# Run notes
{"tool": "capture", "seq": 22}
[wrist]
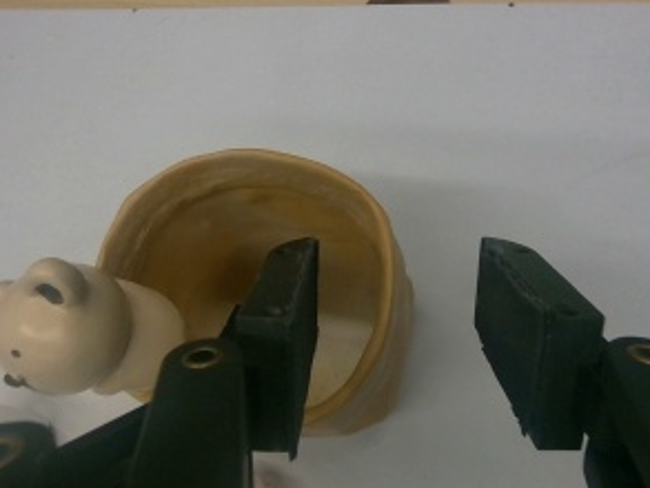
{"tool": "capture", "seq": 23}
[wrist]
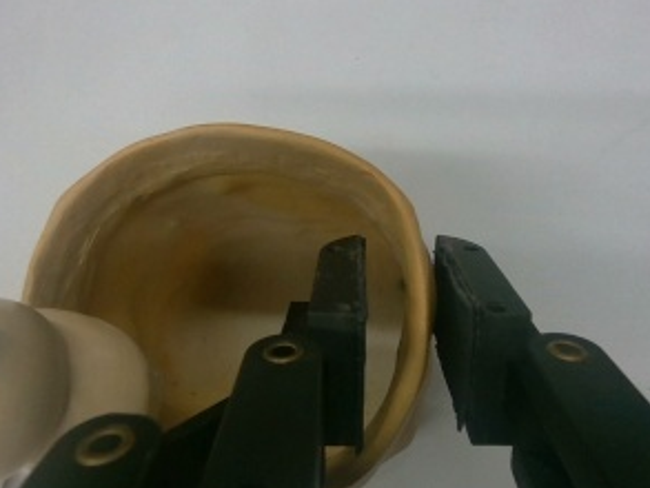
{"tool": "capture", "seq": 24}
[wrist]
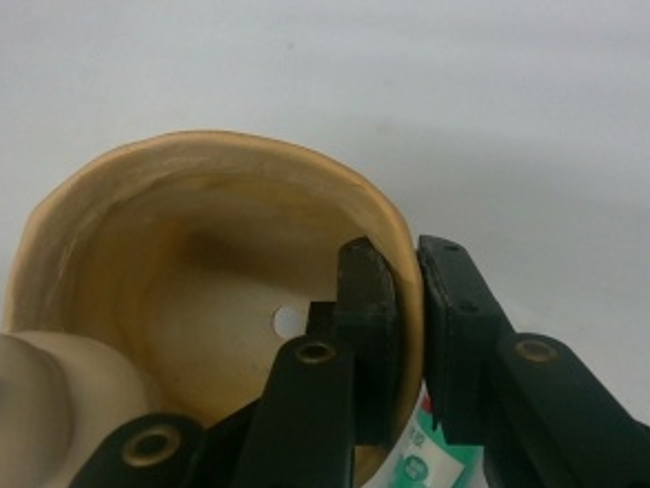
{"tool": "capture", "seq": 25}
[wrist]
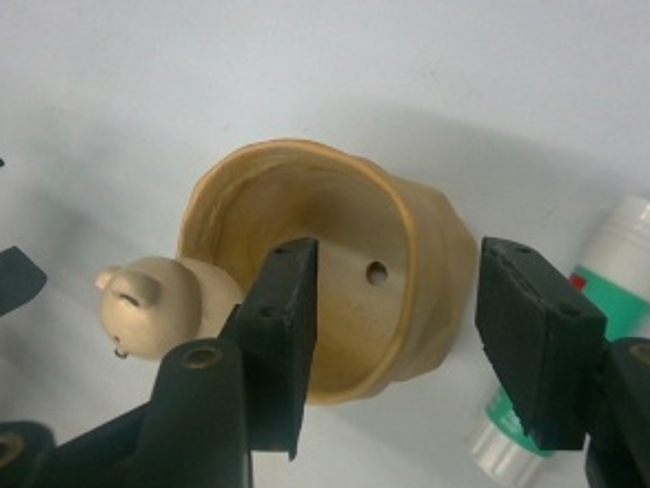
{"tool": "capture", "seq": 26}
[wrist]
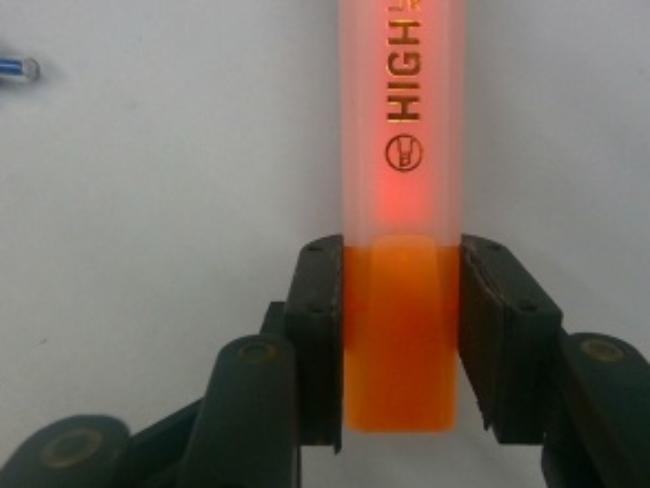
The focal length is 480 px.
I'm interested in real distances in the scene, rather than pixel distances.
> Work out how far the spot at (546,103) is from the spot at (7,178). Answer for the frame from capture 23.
Estimated: 213 mm.
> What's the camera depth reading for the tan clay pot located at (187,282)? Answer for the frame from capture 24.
I'd estimate 149 mm.
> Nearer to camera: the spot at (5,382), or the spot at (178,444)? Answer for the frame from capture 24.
Going with the spot at (178,444).
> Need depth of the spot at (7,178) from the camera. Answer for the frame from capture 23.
The camera is 207 mm from the spot at (7,178).
